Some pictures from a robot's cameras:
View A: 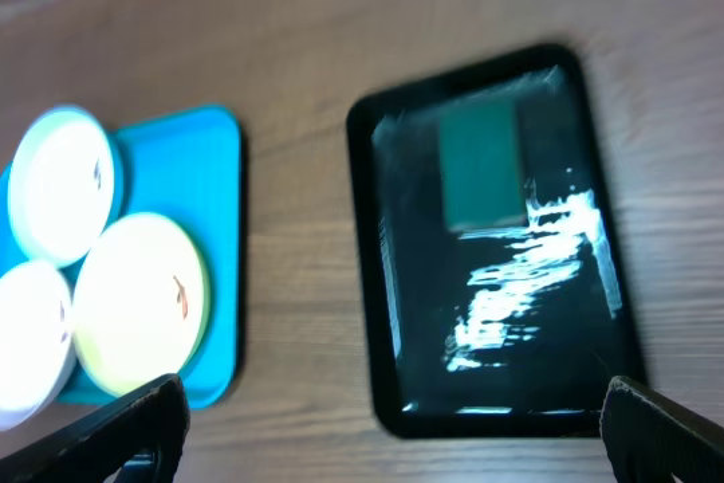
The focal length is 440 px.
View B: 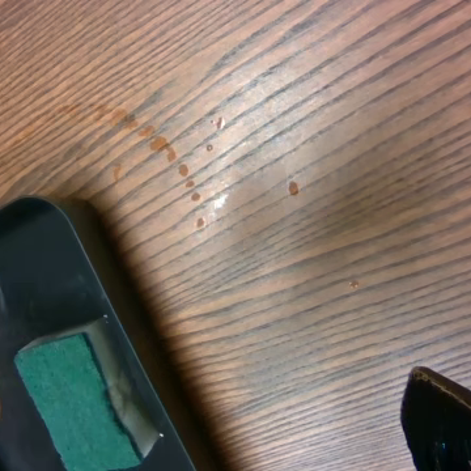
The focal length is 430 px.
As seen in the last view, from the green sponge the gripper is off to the right.
